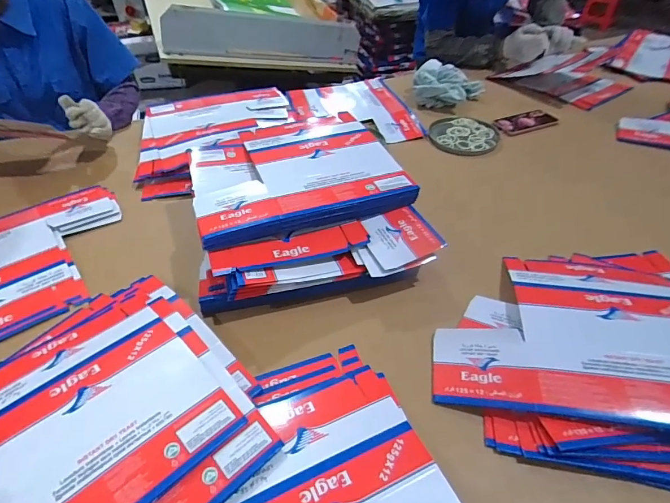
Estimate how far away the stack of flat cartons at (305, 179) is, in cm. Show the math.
Opposite edges: (198, 229), (413, 179)
Physical size ~ 38.8 cm
Apparent size = sqrt((413 - 198)**2 + (229 - 179)**2) = 221 px
Focal length ~ 380 px
Depth = focal length * physical size / apparent size = 380 * 38.8 / 221 = 66.7 cm
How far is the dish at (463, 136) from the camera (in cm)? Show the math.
Opposite edges: (427, 132), (499, 140)
Physical size ~ 18.1 cm
Apparent size = sqrt((499 - 427)**2 + (140 - 132)**2) = 72 px
Depth = focal length * physical size / apparent size = 380 * 18.1 / 72 = 95.5 cm
